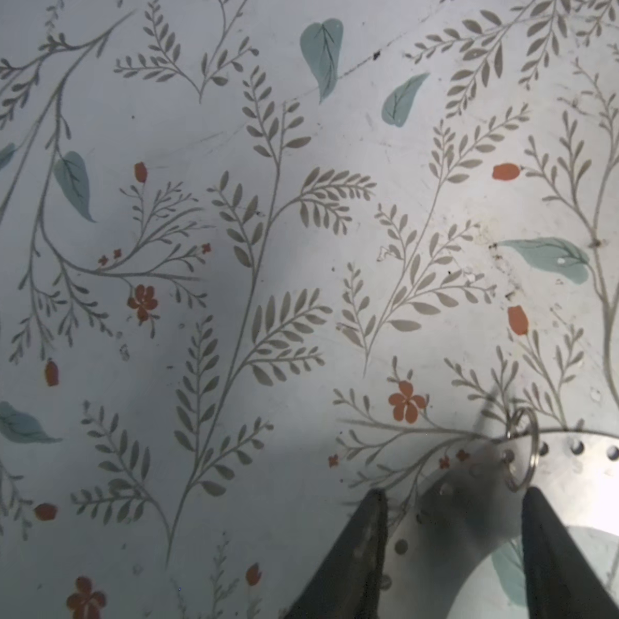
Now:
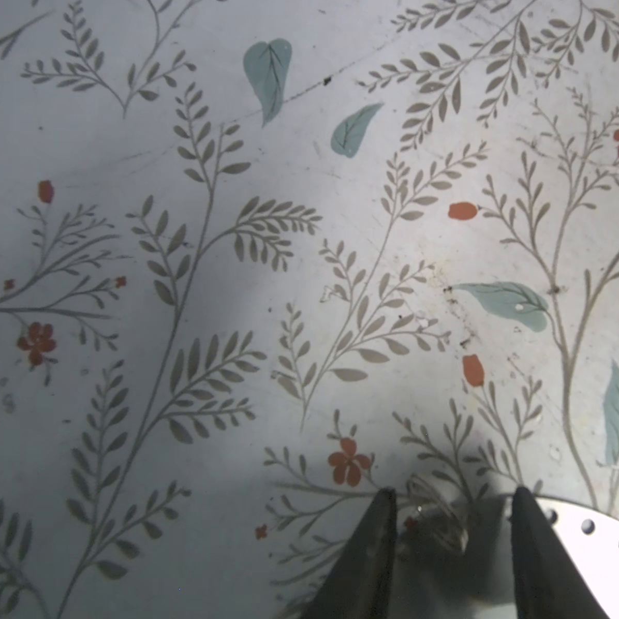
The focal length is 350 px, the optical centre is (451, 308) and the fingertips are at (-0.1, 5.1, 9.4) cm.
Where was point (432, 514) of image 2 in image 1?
[482, 448]
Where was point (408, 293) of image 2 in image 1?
[456, 250]
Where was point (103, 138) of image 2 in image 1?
[184, 122]
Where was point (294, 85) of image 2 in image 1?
[346, 62]
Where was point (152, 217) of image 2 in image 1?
[228, 191]
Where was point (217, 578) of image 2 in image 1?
[298, 498]
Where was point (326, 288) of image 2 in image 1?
[382, 248]
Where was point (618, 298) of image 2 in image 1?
out of view
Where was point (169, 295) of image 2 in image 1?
[246, 258]
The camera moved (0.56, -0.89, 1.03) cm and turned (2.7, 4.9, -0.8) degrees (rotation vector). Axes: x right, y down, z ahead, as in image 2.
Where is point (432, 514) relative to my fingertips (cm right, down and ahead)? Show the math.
In image 1: (482, 448)
Lens distortion: small
With the camera's turn undone = (482, 448) rotated by (-2.7, -4.9, 0.8) degrees = (450, 467)
Disparity in y = 467 - 514 = -47 px
Pixels from centre = 467 - 308 = 159 px
Depth = (focal length * move down - pixels from centre * move ahead) / disparity = (350 * (-0.89) - 159 * 1.03) / (-47) = (-311.5 - 163.77) / (-47) = -475.27 / (-47) = 10.1 cm
Right of the camera ~ -0.5 cm
Down from the camera ~ 5.6 cm
Offset = (right, down, depth) - fingertips = (-0.5, 5.6, 10.1) - (-0.1, 5.1, 9.4) = (-0.4, 0.5, 0.7) cm
If I closed now, would that point be between the fingertips? yes
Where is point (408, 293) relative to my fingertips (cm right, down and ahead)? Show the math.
In image 1: (456, 250)
Lens distortion: small, but non-square pixels can throw off triangulation
Depth ~ 11.6 cm
Right of the camera = (x - centre x) * depth / focal length = (408 - 451) * 11.6 / 350 = -1.4 cm
Down from the camera = (y - centre y) * depth / focal length = (293 - 308) * 11.6 / 350 = -0.5 cm
Offset = (right, down, depth) - fingertips = (-1.4, -0.5, 11.6) - (-0.1, 5.1, 9.4) = (-1.3, -5.6, 2.2) cm
If I closed now, would that point be between the fingertips? no
